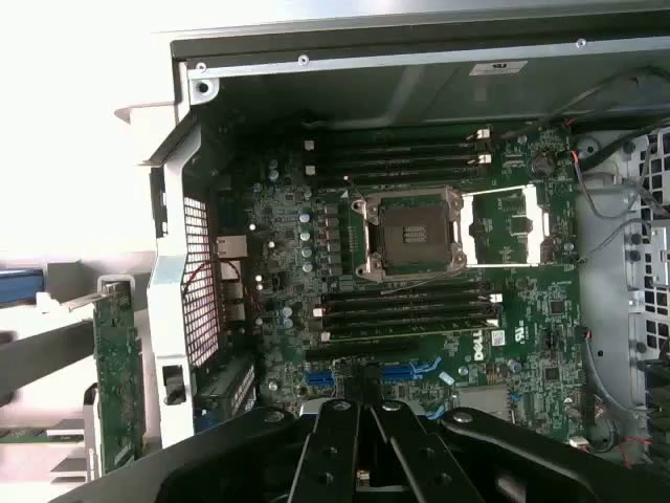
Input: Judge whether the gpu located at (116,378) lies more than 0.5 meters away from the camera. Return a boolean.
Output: false
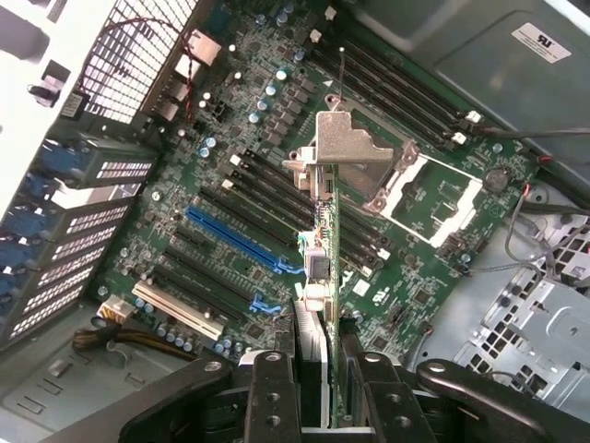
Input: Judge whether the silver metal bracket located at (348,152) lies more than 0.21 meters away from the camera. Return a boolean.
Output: false
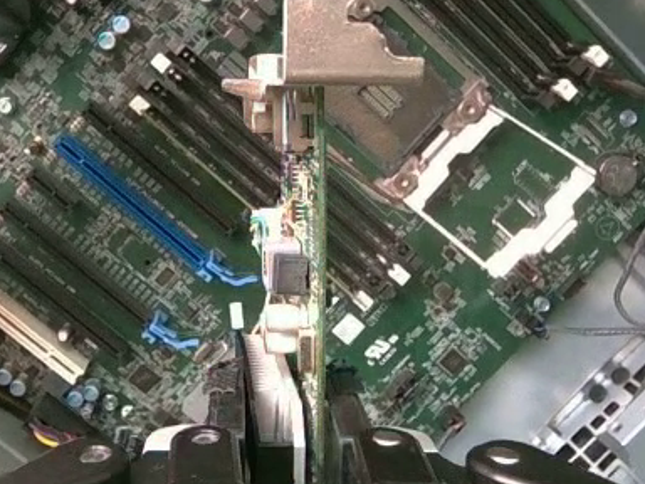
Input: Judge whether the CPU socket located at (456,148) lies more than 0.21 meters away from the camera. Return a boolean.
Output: true
